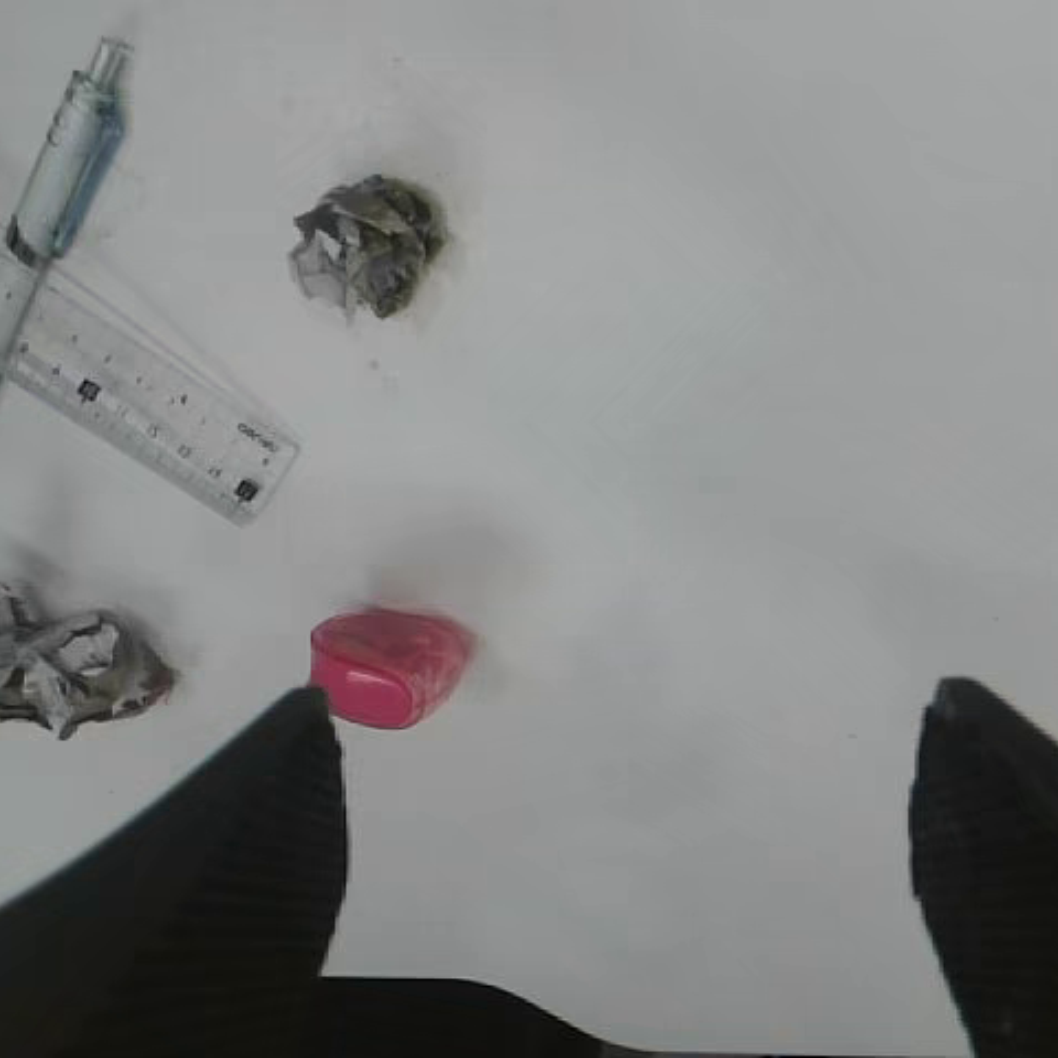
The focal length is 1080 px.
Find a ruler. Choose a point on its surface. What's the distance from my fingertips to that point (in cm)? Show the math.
Where the fingertips would meet: pixel (621, 714), depth ~ 12.1 cm
Ruler: pixel (195, 430), depth ~ 30.8 cm
Ahead = object depth - fingertip depth = 30.8 - 12.1 = 18.7 cm
Right of the fingertips ~ -12.3 cm
Down from the fingertips ~ -4.1 cm
Total distance = sqrt(ahead**2 + right**2 + down**2) = sqrt(18.7**2 + (-12.3)**2 + (-4.1)**2) = 22.8 cm
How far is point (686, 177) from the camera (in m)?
0.277
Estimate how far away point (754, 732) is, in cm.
30.9
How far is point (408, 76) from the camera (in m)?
0.281
